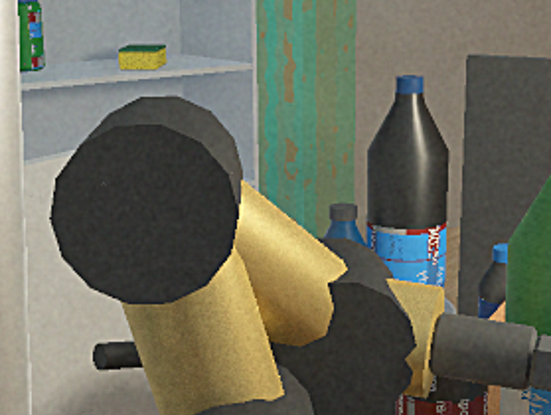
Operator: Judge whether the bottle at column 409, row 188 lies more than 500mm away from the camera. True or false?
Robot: True
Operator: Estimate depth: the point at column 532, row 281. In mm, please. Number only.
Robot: 753
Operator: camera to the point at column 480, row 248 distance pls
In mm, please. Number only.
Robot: 1534
